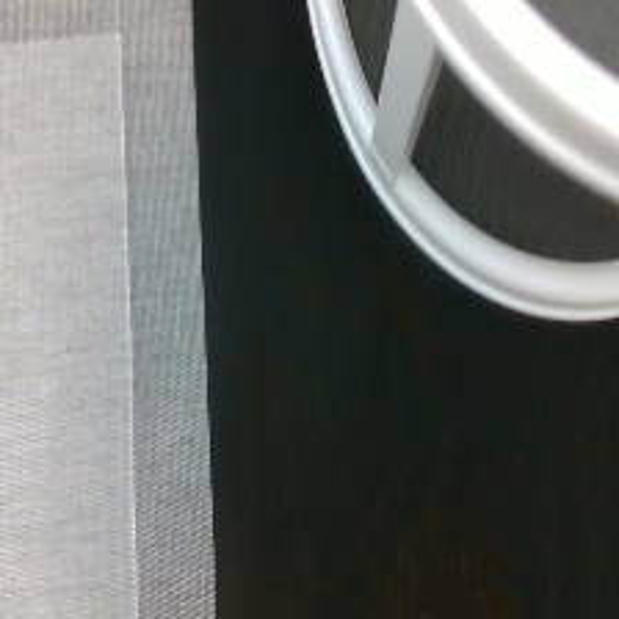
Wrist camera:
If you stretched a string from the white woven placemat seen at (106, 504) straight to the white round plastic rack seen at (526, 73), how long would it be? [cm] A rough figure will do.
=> 27
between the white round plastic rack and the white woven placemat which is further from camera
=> white woven placemat
